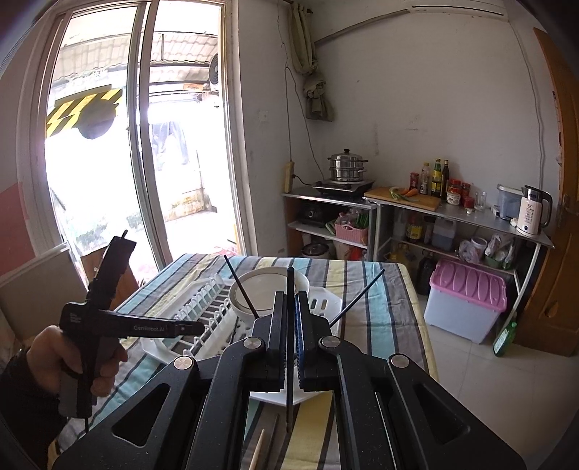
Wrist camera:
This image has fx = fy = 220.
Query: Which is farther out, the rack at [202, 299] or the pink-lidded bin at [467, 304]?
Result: pink-lidded bin
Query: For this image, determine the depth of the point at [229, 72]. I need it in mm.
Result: 1154
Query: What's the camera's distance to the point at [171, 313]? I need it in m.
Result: 0.452
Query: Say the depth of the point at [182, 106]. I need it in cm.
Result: 253.3
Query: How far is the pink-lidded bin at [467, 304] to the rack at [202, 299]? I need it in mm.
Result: 1269
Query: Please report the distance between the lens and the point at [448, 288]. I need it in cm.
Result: 99.0
